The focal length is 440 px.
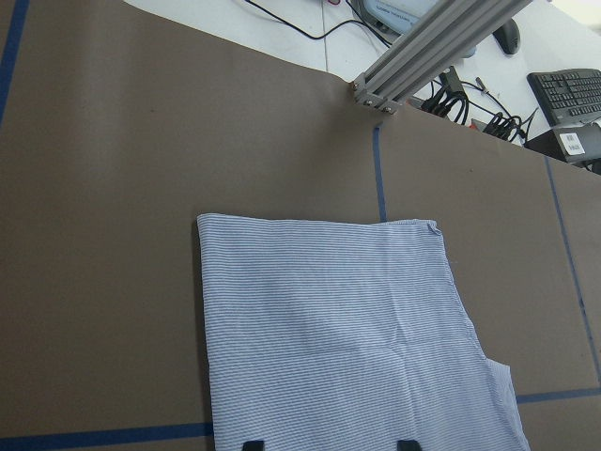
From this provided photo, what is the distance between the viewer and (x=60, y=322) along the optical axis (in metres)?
0.32

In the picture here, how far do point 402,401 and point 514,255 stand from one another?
1.043 ft

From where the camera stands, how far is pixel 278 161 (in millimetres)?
477

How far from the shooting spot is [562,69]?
1.21m

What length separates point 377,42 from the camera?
81.6cm

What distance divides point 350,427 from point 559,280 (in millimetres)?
463

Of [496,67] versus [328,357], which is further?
[496,67]

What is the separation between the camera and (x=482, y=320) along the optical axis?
1.847 feet

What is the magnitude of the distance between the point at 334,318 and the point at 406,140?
0.940ft

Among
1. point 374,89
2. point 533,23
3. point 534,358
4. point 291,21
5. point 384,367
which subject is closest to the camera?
point 384,367

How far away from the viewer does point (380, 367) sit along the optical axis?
17.76 inches

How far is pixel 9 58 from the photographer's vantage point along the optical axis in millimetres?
366

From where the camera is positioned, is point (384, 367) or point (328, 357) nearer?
point (328, 357)

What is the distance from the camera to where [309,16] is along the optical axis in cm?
74.1

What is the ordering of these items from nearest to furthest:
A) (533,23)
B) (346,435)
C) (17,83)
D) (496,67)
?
1. (17,83)
2. (346,435)
3. (496,67)
4. (533,23)

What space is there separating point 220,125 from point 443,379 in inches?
14.56

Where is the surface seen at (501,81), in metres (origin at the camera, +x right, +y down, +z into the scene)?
(0.467, -0.342, 1.015)

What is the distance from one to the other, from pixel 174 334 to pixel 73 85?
0.24 meters

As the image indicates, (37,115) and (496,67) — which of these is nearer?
(37,115)

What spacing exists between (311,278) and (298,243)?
38 millimetres

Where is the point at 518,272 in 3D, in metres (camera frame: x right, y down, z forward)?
(0.318, 0.065, 0.637)

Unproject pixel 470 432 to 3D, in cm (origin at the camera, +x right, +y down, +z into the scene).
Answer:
(18.5, 22.4, 47.8)

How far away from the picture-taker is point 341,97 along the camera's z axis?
1.840 feet
